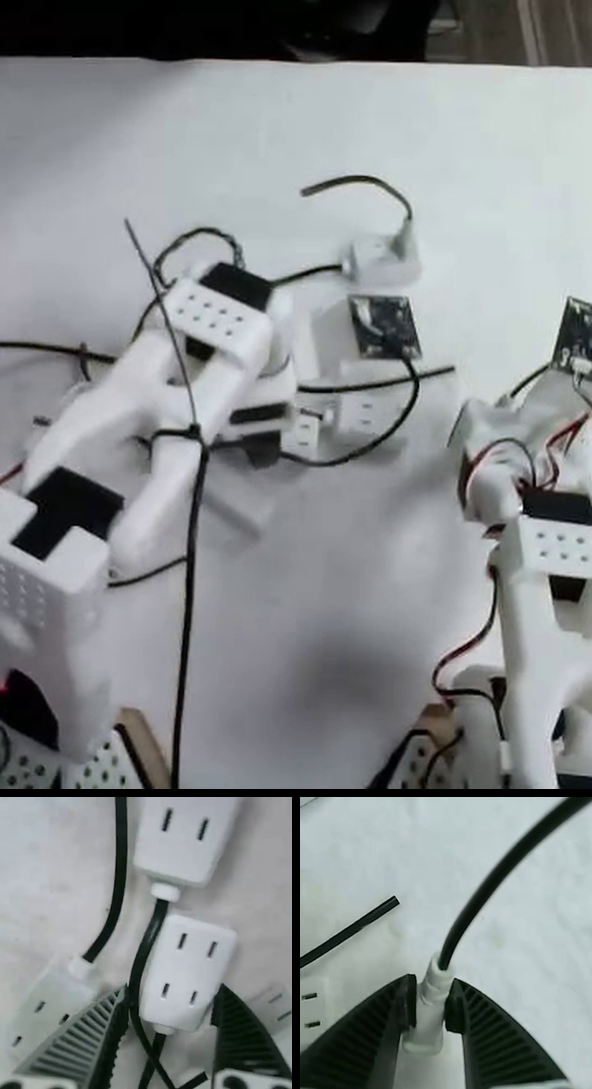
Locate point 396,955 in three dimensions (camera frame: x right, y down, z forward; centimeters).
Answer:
(-2.4, 0.6, 16.9)

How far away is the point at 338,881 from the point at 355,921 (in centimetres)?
2.3

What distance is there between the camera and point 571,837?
16.8 centimetres

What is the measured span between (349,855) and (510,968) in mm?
101

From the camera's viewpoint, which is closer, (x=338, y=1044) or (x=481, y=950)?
(x=338, y=1044)

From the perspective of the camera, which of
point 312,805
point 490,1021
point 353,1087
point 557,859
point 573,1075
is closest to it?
point 353,1087

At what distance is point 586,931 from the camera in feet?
0.52

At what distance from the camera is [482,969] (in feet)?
0.53

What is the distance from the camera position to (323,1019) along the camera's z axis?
0.480 feet

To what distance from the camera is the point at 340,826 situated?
18.8cm

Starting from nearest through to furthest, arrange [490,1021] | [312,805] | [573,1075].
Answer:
[490,1021] < [573,1075] < [312,805]

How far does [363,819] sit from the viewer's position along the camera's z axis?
0.612ft

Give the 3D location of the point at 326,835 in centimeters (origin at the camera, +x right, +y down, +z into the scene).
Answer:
(-6.3, -5.7, 18.8)

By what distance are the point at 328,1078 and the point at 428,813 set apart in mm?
140

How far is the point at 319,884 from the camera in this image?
0.18 meters

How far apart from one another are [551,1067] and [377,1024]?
0.05 metres

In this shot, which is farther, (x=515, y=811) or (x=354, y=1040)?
(x=515, y=811)

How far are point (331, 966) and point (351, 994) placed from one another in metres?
0.02

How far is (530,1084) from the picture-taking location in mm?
82

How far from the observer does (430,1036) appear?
0.446ft

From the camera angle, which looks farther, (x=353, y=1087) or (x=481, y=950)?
(x=481, y=950)

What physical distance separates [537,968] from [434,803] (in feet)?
0.32

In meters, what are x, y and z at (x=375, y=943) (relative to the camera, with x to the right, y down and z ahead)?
(-0.034, 0.000, 0.171)
